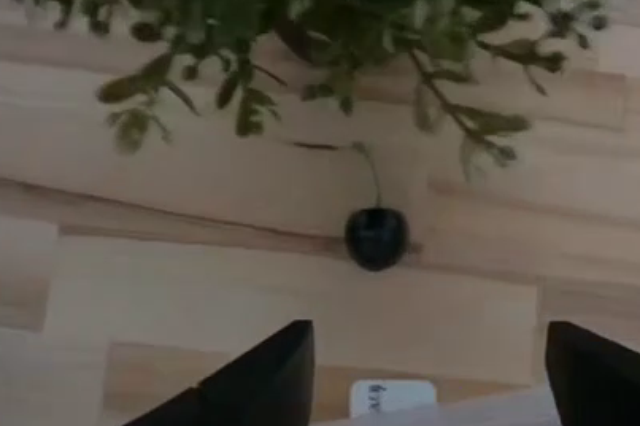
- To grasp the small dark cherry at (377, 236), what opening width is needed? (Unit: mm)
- ~25mm
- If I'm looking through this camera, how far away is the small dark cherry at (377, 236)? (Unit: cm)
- ~20.2cm
